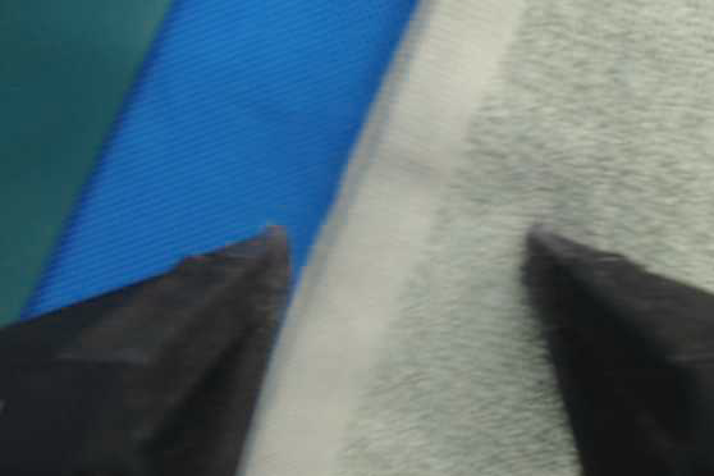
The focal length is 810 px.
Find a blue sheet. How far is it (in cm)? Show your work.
Location: (257, 86)
Endpoints: (143, 72), (342, 168)
Apparent span = sqrt((342 - 143)^2 + (168 - 72)^2) = 221 px
Physical span: about 4.1 cm
Depth = focal length * physical span / apparent span = 810 * 4.1 / 221 = 15.0 cm
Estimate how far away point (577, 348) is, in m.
0.137
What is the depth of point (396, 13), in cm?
13.8
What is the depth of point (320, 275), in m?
0.140
